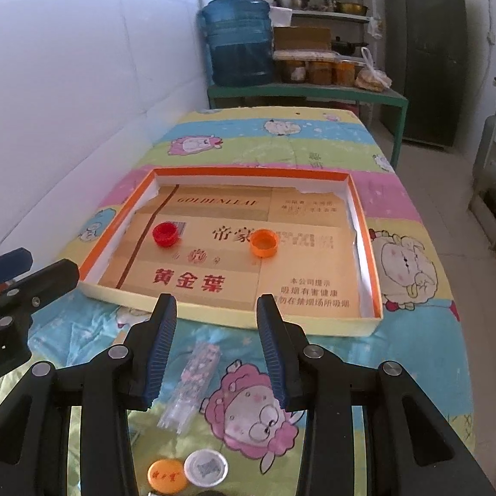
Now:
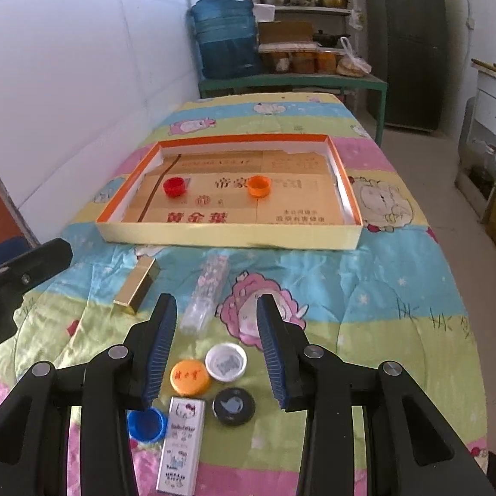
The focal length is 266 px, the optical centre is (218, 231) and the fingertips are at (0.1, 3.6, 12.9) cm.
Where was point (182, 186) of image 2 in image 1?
[174, 233]
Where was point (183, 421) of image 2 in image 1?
out of view
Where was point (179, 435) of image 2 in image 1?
out of view
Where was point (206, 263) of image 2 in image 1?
[194, 348]
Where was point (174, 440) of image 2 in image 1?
out of view
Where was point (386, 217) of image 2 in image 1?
[408, 289]
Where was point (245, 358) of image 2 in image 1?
[227, 466]
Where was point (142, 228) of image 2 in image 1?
[122, 295]
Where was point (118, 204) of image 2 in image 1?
[103, 250]
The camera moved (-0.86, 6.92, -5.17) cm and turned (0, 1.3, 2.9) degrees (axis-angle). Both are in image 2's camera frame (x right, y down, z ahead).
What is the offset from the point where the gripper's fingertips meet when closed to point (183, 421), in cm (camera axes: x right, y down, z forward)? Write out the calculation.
In image 1: out of view, so can't triangulate
Depth by eye ≈ 15.0 cm
Right of the camera ≈ -2.4 cm
Down from the camera ≈ 13.2 cm
From the fingertips = (right, down, depth) - fingertips = (-2.4, 13.2, 15.0) - (0.1, 3.6, 12.9) = (-2.5, 9.6, 2.1) cm
If I closed now, would that point be between the fingertips? no
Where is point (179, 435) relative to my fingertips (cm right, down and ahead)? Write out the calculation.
In image 1: out of view, so can't triangulate
Depth by eye ≈ 14.2 cm
Right of the camera ≈ -2.7 cm
Down from the camera ≈ 14.0 cm
From the fingertips = (right, down, depth) - fingertips = (-2.7, 14.0, 14.2) - (0.1, 3.6, 12.9) = (-2.8, 10.4, 1.3) cm
If I closed now, would that point be between the fingertips? no
